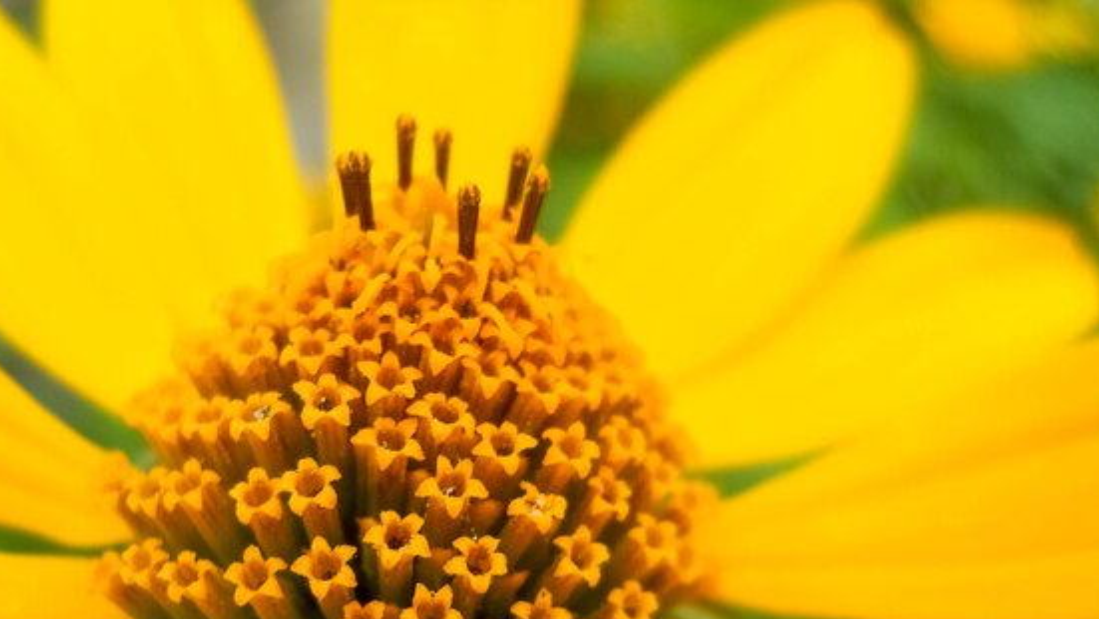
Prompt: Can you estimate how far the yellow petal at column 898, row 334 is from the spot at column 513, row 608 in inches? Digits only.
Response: 0.8

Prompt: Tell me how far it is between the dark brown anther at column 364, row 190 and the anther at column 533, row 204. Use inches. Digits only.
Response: 0.2

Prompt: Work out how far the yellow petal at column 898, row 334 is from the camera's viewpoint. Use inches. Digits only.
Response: 3.4

